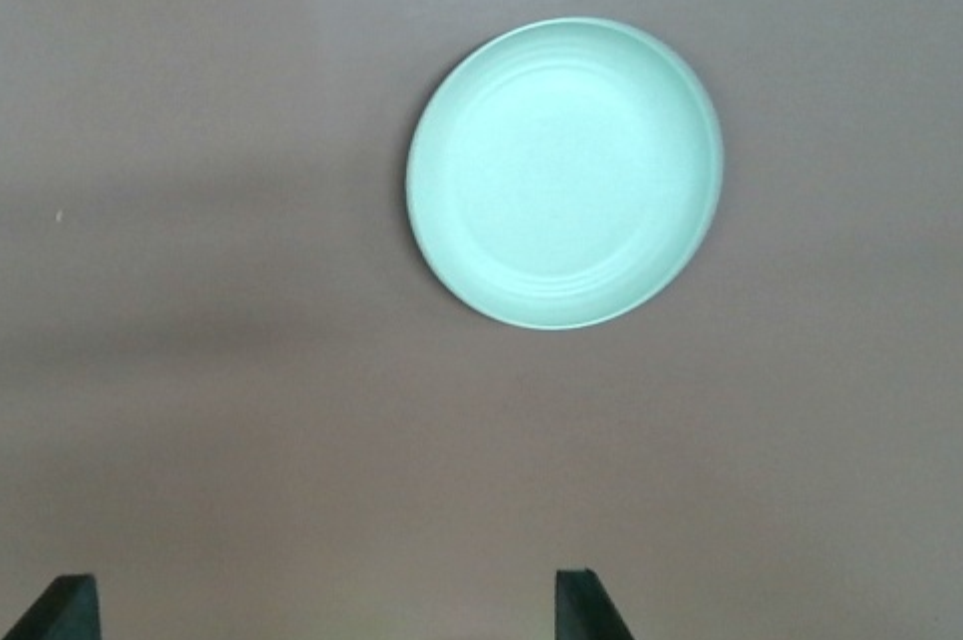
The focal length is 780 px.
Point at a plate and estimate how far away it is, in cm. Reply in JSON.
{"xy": [563, 169], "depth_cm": 57.3}
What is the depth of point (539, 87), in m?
0.56
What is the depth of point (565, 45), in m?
0.54
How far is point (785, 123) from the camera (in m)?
0.57
